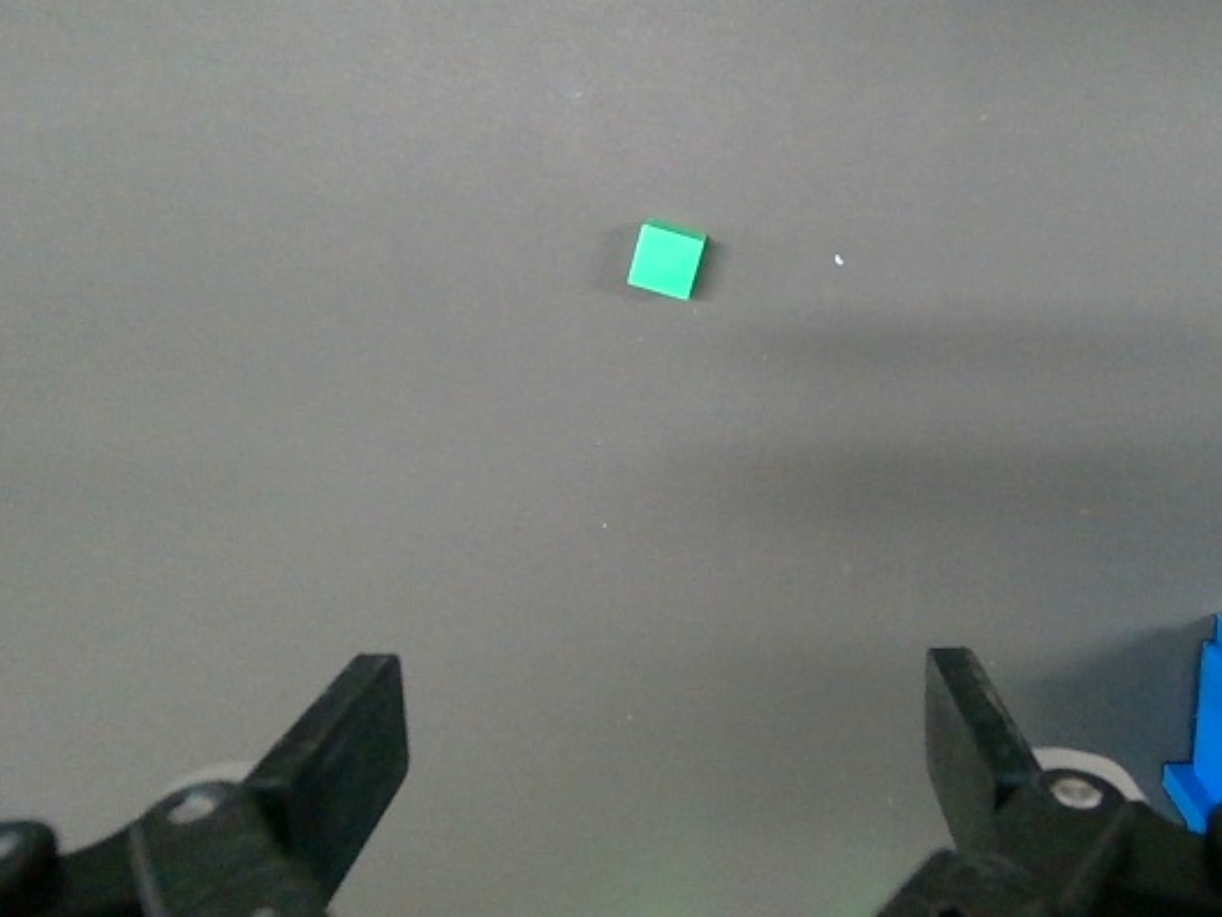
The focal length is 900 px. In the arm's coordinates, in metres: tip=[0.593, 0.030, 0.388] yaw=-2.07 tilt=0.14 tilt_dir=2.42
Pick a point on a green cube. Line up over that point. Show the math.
Green cube: pixel (667, 251)
Spot straight below the gripper: (727, 327)
Offset right in the image ≈ -0.032 m
Offset up in the image ≈ 0.050 m
Image right, in the arm's axes = (cos(yaw), sin(yaw)) = (cos(-2.07), sin(-2.07)) = (-0.479, -0.878)
Image up, in the arm's axes = (-sin(yaw), cos(yaw)) = (0.878, -0.479)
Move = offset right × image right + offset up × image up = -0.032 × (-0.479, -0.878) + 0.050 × (0.878, -0.479) = (0.059, 0.004) m
Goal = tip + move = (0.593, 0.030) + (0.059, 0.004) = (0.652, 0.034) m
Distance to move = √(0.059² + 0.004²) = 0.059 m
Lined up to begin with (within 0.02 m)? 0.059 ≥ 0.02, so no
